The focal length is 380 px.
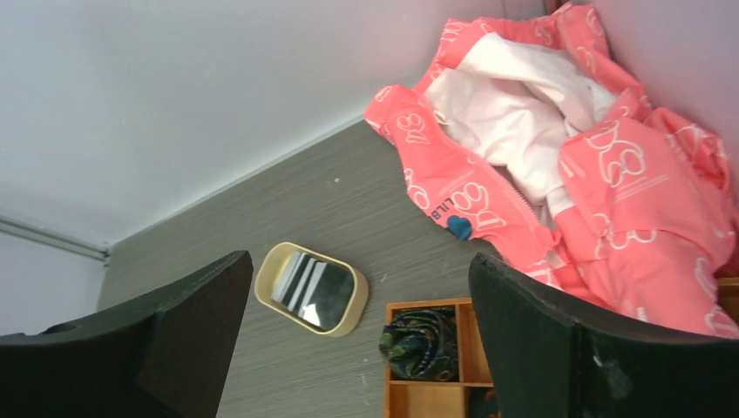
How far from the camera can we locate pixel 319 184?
681 mm

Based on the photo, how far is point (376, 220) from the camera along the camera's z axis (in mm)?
583

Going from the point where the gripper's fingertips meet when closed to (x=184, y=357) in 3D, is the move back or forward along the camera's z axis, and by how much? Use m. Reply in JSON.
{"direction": "back", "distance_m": 0.055}

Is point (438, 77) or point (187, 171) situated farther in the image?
point (187, 171)

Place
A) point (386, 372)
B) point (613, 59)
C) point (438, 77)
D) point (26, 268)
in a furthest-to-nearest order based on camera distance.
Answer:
point (26, 268) > point (438, 77) > point (613, 59) > point (386, 372)

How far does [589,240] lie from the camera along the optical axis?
0.343m

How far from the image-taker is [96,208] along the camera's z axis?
87.9 centimetres

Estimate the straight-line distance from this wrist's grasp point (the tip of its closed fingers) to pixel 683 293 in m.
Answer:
0.260

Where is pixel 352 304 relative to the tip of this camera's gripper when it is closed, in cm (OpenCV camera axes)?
(-1.4, 10.5, 36.1)

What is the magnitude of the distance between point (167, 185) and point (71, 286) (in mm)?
423

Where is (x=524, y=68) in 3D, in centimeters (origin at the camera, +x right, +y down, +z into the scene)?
(17.1, -15.6, 40.2)

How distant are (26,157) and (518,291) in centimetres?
93.6

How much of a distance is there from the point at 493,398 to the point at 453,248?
0.195 metres

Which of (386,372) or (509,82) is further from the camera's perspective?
(509,82)

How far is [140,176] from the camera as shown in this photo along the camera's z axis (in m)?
0.797

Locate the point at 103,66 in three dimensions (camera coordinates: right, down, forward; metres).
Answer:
(-0.403, -0.227, 0.575)

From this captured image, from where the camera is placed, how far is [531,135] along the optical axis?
1.379 ft

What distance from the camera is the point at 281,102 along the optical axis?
0.672 metres

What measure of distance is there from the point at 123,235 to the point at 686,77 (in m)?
1.146

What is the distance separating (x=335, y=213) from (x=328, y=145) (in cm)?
15.4

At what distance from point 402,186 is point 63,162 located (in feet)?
2.218

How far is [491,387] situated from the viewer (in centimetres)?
36.8

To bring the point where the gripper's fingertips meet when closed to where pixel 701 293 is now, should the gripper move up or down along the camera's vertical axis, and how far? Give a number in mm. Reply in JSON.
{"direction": "down", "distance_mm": 38}

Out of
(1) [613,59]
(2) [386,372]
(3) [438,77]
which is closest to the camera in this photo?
(2) [386,372]

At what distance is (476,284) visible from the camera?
0.458 ft

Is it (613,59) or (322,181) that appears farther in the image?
(322,181)

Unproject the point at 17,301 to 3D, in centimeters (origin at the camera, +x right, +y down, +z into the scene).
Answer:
(-79.2, 20.1, 85.1)
